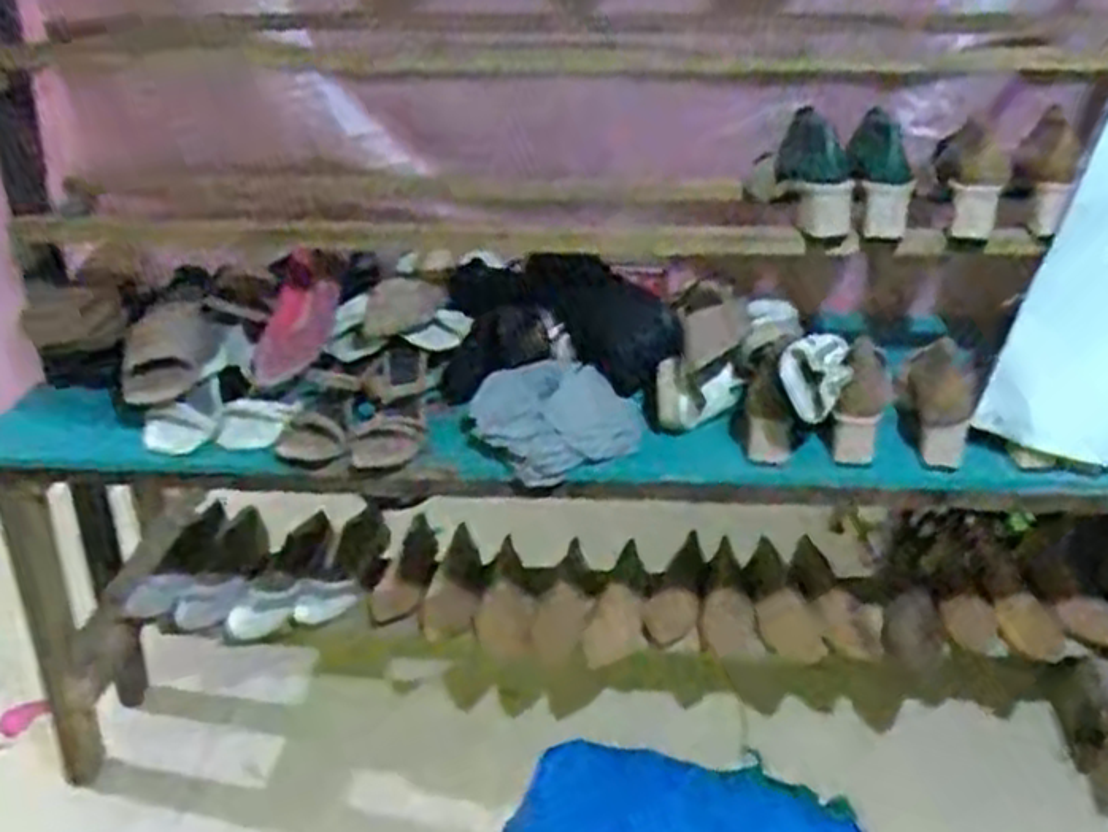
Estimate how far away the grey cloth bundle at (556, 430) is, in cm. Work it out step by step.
Endpoints: (470, 420), (646, 422)
Physical span ~ 21.5 cm
Span in pixels = sqrt((646 - 470)**2 + (422 - 420)**2) = 176 px
Focal length ~ 1080 px
Distance from the camera = focal length * physical span / span in pixels = 1080 * 21.5 / 176 = 131.9 cm
